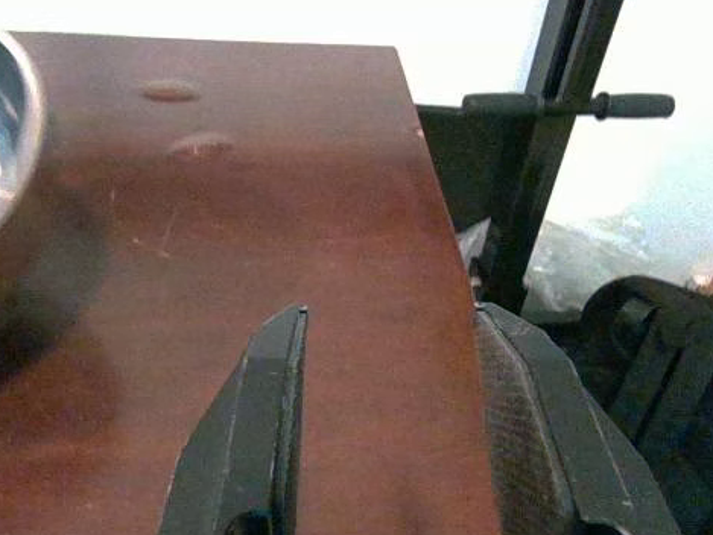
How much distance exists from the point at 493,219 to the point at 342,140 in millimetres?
502

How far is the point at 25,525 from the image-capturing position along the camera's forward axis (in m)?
0.166

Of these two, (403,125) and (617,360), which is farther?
(617,360)

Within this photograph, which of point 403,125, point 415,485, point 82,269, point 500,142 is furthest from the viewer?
point 500,142

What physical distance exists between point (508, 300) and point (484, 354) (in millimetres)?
789

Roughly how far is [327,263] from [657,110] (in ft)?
1.949

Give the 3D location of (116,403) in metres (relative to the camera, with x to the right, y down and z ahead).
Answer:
(-0.079, 0.044, 0.200)

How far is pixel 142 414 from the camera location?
0.648 ft

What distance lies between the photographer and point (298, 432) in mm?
93

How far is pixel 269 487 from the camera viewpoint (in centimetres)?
7.0

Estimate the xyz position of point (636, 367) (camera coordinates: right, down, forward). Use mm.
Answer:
(350, 123, 796)

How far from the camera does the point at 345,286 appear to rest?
0.258 metres

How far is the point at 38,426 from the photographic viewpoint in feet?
0.622

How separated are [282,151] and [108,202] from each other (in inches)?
4.02

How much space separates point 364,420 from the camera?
0.204 metres

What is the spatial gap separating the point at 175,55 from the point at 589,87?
1.496ft

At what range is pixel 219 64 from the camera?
44.5cm

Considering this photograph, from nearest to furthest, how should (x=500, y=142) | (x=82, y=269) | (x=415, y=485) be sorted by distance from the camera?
1. (x=415, y=485)
2. (x=82, y=269)
3. (x=500, y=142)

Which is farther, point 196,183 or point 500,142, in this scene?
point 500,142

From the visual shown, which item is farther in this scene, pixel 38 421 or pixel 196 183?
pixel 196 183

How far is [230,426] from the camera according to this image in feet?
0.253

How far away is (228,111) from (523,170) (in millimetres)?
469

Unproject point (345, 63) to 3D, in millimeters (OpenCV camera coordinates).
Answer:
(-8, -157, 465)
